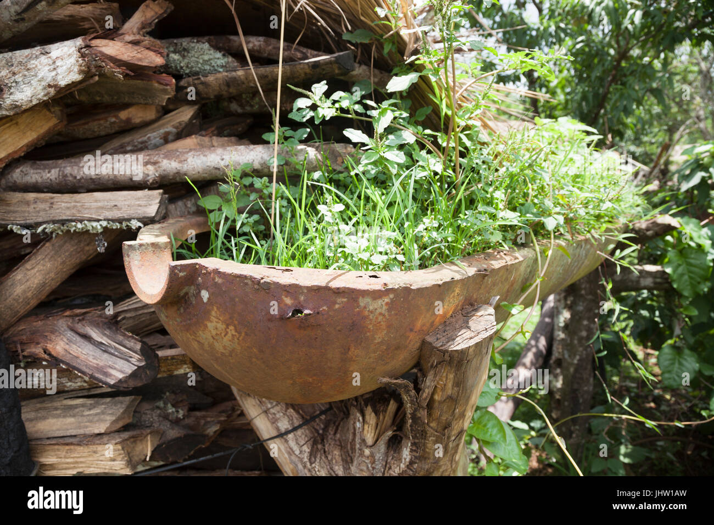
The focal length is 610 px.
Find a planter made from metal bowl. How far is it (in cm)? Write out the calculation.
Pixel: (320, 312)
Endpoints: (159, 316), (598, 262)
Apparent size = sqrt((598 - 159)^2 + (316 - 262)^2) = 442 px
Actual size: about 80.0 cm
Distance = focal length * actual size / apparent size = 610 * 80.0 / 442 = 110.4 cm
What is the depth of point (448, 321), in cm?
118.5
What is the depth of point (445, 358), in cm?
114.3
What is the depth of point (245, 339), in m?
1.078
